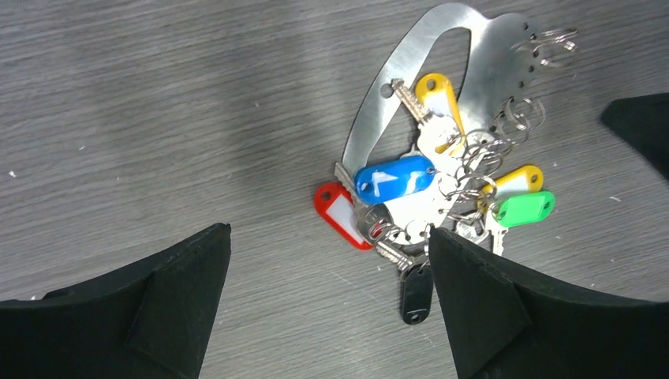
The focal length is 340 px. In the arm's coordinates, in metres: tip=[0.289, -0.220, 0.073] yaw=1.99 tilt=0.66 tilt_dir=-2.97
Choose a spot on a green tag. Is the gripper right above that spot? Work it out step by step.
Green tag: pixel (525, 208)
Where the gripper would land: (313, 201)
Offset right in the picture ≈ 0.141 m
Offset up in the picture ≈ -0.011 m
Picture right, in the arm's axes = (cos(yaw), sin(yaw)) = (cos(1.99), sin(1.99)) = (-0.407, 0.913)
Picture up, in the arm's axes = (-sin(yaw), cos(yaw)) = (-0.913, -0.407)
Move = offset right × picture right + offset up × picture up = 0.141 × (-0.407, 0.913) + (-0.011) × (-0.913, -0.407) = (-0.047, 0.133) m
Target = tip + move = (0.289, -0.220) + (-0.047, 0.133) = (0.242, -0.087) m
Distance to move = √((-0.047)² + 0.133²) = 0.141 m
Lined up (within 0.02 m)? 0.141 ≥ 0.02, so no
